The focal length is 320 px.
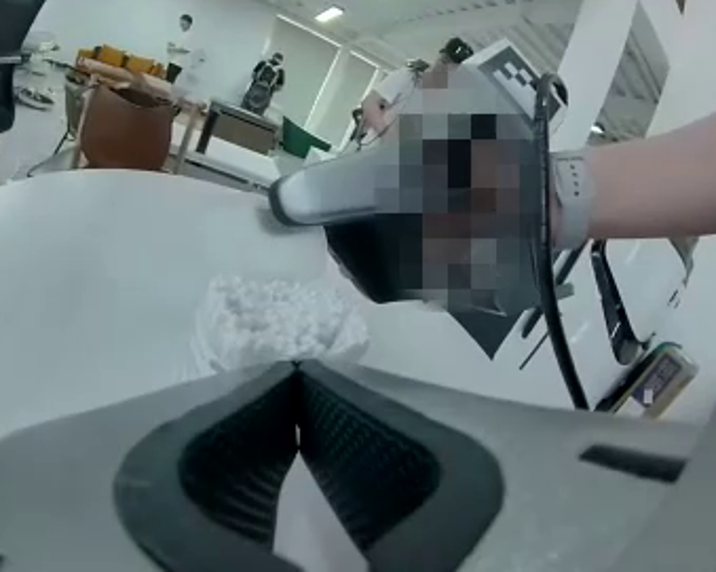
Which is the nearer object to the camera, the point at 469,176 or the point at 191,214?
the point at 469,176

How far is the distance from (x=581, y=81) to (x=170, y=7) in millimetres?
5197

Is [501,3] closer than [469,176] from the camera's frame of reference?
No

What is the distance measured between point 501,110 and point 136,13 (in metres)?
5.756

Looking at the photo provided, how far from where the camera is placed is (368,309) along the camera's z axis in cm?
34.7

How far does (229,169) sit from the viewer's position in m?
1.085

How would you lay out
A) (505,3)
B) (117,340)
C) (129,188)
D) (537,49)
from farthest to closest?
(537,49)
(505,3)
(129,188)
(117,340)

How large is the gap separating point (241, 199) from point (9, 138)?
289.1cm

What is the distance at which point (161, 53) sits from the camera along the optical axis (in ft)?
10.965

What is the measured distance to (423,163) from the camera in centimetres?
15.0

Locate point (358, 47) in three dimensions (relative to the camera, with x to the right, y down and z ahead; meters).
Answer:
(0.136, -3.503, 3.925)

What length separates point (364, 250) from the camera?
18.4 centimetres

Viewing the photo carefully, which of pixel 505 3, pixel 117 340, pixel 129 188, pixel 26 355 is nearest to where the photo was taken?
pixel 26 355

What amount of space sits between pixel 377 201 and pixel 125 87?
100.1 cm

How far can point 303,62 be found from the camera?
387.1 centimetres

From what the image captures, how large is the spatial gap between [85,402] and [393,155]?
0.189m

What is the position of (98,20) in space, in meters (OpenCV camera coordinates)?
(-3.867, -3.894, 2.694)

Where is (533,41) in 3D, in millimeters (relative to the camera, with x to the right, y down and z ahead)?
(2117, -2552, 2778)

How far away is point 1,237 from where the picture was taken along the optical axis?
13.2 centimetres

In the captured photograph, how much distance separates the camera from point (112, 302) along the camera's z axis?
168 millimetres

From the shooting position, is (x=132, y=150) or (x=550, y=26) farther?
(x=550, y=26)

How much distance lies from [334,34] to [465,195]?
5031 mm

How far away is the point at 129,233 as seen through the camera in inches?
8.91
